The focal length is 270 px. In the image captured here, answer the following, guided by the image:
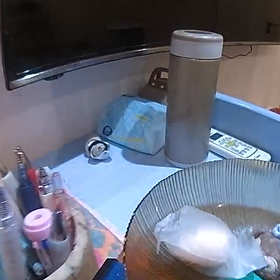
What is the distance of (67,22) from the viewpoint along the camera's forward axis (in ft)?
1.002

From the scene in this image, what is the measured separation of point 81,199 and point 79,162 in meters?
0.100

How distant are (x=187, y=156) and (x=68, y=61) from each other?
8.99 inches

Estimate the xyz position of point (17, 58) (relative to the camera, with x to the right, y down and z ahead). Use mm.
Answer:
(-145, -97, 280)

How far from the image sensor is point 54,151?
0.477 meters

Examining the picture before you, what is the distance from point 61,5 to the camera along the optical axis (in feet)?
0.957

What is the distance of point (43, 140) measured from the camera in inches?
18.03

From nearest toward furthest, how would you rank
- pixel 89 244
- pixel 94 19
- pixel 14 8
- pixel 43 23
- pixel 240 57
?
pixel 89 244
pixel 14 8
pixel 43 23
pixel 94 19
pixel 240 57

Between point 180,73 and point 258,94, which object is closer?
point 180,73

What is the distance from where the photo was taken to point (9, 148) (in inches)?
16.28

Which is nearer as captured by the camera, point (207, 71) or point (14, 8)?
point (14, 8)

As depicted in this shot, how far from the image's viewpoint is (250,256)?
0.216 meters

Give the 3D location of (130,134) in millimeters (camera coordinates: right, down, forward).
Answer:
(-17, -9, 459)

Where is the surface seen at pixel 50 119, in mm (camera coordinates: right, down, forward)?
(-158, -39, 454)

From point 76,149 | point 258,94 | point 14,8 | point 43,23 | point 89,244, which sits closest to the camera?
point 89,244

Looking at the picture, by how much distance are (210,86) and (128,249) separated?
25.7 centimetres

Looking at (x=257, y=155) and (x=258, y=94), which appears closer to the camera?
(x=257, y=155)

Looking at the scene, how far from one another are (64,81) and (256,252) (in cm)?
39.2

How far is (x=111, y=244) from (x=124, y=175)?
0.457 ft

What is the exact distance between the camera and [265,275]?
0.214m

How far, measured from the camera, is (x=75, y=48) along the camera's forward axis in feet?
1.076

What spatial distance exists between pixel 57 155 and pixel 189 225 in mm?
304

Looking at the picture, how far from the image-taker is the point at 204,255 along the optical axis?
21.3 centimetres
